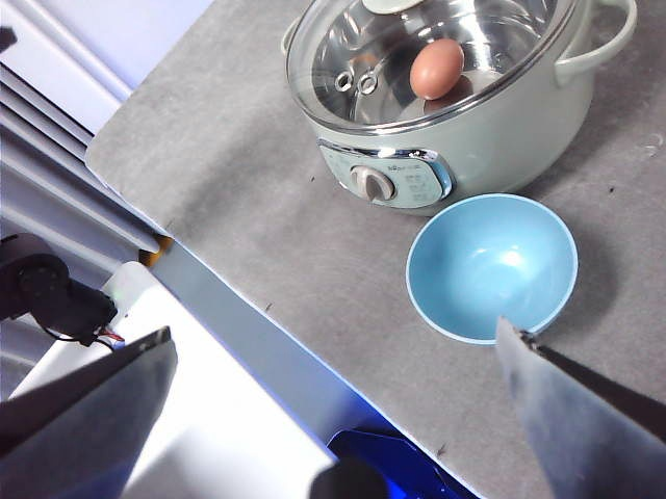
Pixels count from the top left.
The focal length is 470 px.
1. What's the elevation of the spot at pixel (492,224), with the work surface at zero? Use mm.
31mm
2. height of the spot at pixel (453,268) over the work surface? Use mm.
16mm
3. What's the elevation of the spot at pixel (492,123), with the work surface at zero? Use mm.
111mm
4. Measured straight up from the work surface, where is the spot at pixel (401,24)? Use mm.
84mm
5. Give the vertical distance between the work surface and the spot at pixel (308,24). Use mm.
136mm
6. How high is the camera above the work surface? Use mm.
374mm
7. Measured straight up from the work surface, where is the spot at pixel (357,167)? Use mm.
101mm
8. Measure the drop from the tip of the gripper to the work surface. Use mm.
258mm
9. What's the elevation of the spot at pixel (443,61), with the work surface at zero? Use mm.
83mm
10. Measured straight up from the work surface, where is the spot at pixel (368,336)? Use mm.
0mm
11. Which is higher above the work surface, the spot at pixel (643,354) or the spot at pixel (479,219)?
The spot at pixel (479,219)
